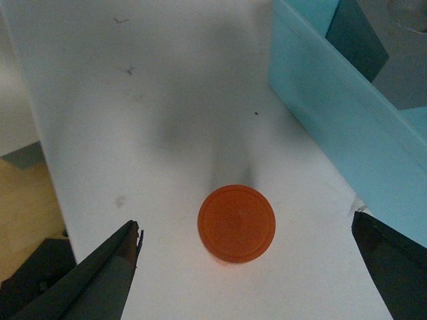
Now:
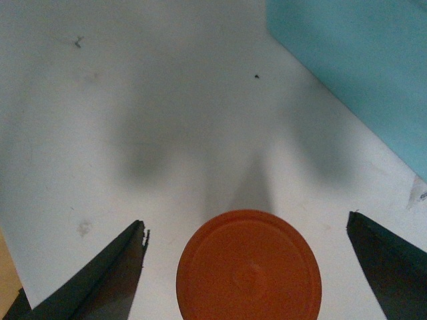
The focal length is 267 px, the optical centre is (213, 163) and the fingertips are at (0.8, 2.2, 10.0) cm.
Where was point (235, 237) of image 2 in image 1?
[233, 198]
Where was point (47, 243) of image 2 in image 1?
[91, 208]
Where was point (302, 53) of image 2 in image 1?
[290, 103]
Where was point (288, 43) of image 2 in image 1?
[281, 94]
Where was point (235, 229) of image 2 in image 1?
[233, 194]
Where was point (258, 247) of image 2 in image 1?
[244, 204]
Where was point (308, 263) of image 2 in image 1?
[269, 216]
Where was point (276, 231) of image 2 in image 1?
[255, 198]
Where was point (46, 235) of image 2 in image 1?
[91, 203]
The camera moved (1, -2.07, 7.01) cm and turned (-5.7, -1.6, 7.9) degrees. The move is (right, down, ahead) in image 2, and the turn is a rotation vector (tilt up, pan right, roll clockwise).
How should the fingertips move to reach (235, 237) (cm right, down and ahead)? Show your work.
Same point in image 1: (233, 198)
Lens distortion: small
Corrected for the turn = (233, 198) rotated by (5.7, 1.6, -7.9) degrees = (243, 168)
Shift in y = 168 - 237 = -69 px
Pixels from centre = 168 - 163 = 5 px
Depth = (focal length * move down - pixels from centre * move ahead) / shift = (267 * (-2.07) - 5 * 7.01) / (-69) = (-552.69 - 35.05) / (-69) = -587.74 / (-69) = 8.5 cm
Right of the camera = (x - centre x) * depth / focal length = (235 - 213) * 8.5 / 267 = 0.7 cm
Down from the camera = (y - centre y) * depth / focal length = (237 - 163) * 8.5 / 267 = 2.4 cm
From the fingertips = (right, down, depth) - fingertips = (0.7, 2.4, 8.5) - (0.8, 2.2, 10.0) = (-0.1, 0.2, -1.5) cm
Between the fingers? yes
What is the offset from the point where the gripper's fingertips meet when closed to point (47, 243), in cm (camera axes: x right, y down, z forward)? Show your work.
Same point in image 1: (91, 208)
Lens distortion: small
Corrected for the turn = (91, 208) rotated by (5.7, 1.6, -7.9) degrees = (107, 196)
Shift in x = 107 - 47 = 60 px
Pixels from centre = 107 - 213 = -106 px
Depth = (focal length * move right - pixels from centre * move ahead) / shift = (267 * 1 - (-106) * 7.01) / 60 = (267 - (-743.06)) / 60 = 1010.06 / 60 = 16.8 cm
Right of the camera ~ -10.6 cm
Down from the camera ~ 5.1 cm
From the fingertips = (right, down, depth) - fingertips = (-10.6, 5.1, 16.8) - (0.8, 2.2, 10.0) = (-11.4, 2.9, 6.8) cm
Between the fingers? no
